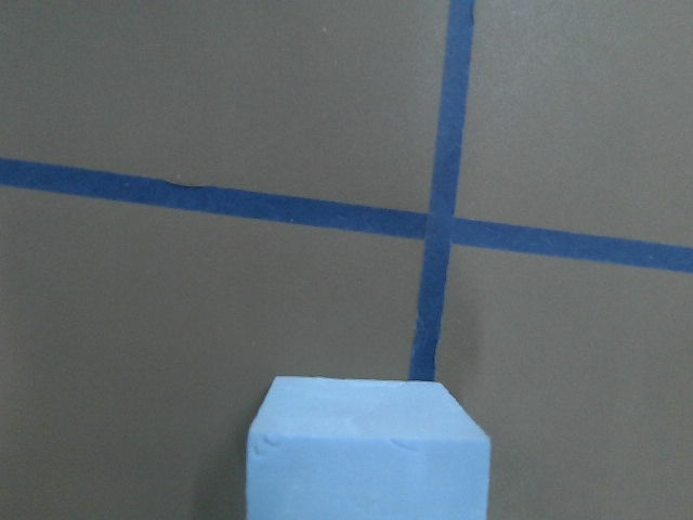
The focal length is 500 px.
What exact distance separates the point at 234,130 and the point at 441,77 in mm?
80

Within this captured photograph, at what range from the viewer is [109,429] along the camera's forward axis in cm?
18.2

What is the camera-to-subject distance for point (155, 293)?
0.182 m

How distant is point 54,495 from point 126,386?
0.047m

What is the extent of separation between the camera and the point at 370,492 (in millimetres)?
124

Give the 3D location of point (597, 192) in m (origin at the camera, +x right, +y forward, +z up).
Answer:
(0.095, 0.189, 0.025)

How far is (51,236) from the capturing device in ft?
0.594

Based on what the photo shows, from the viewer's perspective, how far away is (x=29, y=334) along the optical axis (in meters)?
0.181

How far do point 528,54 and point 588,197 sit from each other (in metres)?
0.059

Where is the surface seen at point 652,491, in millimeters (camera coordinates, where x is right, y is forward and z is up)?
(117, 190, -89)

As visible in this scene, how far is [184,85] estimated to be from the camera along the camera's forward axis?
0.183 m

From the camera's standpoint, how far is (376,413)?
14.4cm

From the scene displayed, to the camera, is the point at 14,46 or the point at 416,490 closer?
the point at 416,490

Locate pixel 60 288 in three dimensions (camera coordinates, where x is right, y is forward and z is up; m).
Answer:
(-0.104, 0.181, -0.011)

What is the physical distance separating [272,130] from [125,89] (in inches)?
2.19

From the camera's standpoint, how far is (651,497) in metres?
0.190

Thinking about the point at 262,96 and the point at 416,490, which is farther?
the point at 262,96

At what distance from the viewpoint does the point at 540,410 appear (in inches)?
7.41

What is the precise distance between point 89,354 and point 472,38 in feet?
0.603

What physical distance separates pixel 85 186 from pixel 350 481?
0.454 ft
